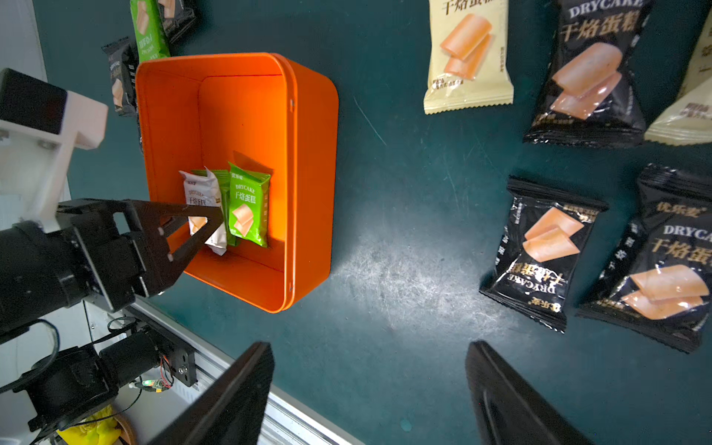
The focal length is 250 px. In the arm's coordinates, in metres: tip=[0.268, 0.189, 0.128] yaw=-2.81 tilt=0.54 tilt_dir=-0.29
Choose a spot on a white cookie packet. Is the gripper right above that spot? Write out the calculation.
White cookie packet: pixel (200, 192)
Where the gripper would land: (433, 262)
Gap right in the image ≈ -0.232 m
Gap up in the image ≈ 0.048 m
Image right, in the arm's axes = (cos(yaw), sin(yaw)) = (cos(-2.81), sin(-2.81)) = (-0.946, -0.326)
Image up, in the arm's axes = (-sin(yaw), cos(yaw)) = (0.326, -0.946)
Move = gap right * image right + gap up * image up = -0.232 * (-0.946, -0.326) + 0.048 * (0.326, -0.946) = (0.235, 0.030) m
New position = tip + move = (0.268, 0.189) + (0.235, 0.030) = (0.503, 0.219) m
Length of the move = sqrt(0.235^2 + 0.030^2) = 0.237 m
Lined up (within 0.02 m)? 0.237 >= 0.02, so no
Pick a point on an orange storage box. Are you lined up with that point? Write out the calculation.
Orange storage box: pixel (246, 115)
Where the gripper would land: (433, 262)
Gap right in the image ≈ -0.197 m
Gap up in the image ≈ 0.123 m
Image right, in the arm's axes = (cos(yaw), sin(yaw)) = (cos(-2.81), sin(-2.81)) = (-0.946, -0.326)
Image up, in the arm's axes = (-sin(yaw), cos(yaw)) = (0.326, -0.946)
Move = gap right * image right + gap up * image up = -0.197 * (-0.946, -0.326) + 0.123 * (0.326, -0.946) = (0.226, -0.052) m
New position = tip + move = (0.268, 0.189) + (0.226, -0.052) = (0.494, 0.137) m
Length of the move = sqrt(0.226^2 + (-0.052)^2) = 0.232 m
Lined up (within 0.02 m)? 0.232 >= 0.02, so no
